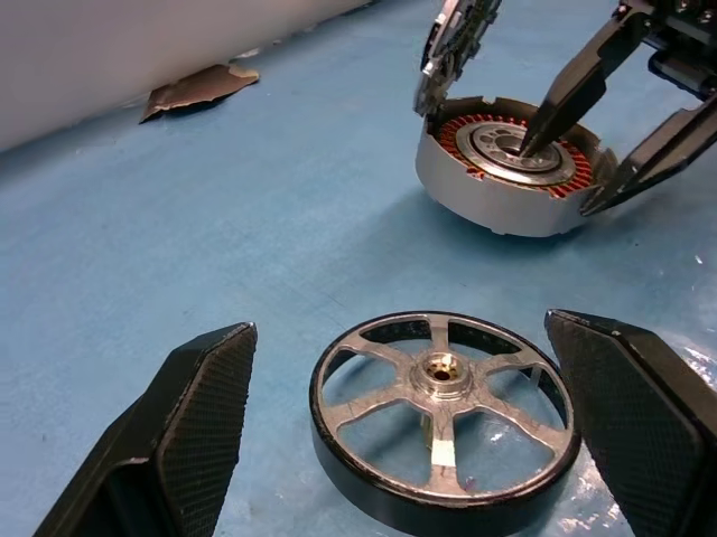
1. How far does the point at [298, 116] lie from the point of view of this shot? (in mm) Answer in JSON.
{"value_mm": 386}
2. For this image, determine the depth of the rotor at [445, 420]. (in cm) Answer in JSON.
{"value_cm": 13.1}
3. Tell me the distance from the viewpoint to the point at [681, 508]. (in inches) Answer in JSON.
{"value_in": 2.5}
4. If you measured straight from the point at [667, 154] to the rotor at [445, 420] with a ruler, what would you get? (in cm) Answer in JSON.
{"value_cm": 14.7}
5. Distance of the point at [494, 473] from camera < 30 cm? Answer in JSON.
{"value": true}
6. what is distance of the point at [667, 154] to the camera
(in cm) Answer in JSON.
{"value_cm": 18.1}
